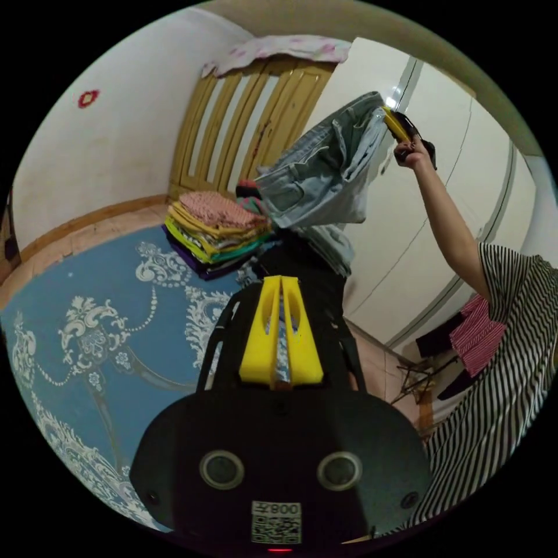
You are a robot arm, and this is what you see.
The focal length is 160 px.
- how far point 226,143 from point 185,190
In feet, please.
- Roughly 3.3ft.
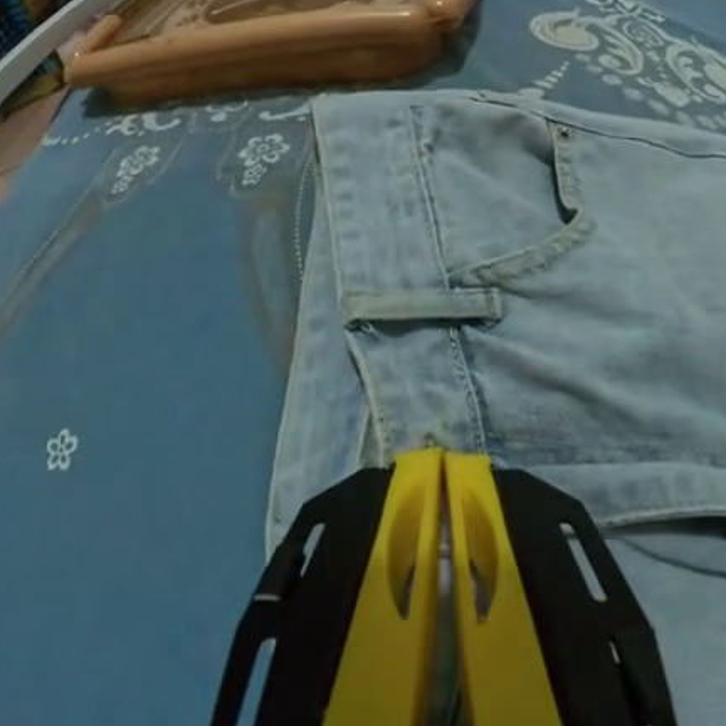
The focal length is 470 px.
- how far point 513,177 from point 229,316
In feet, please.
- Roughly 0.7ft.
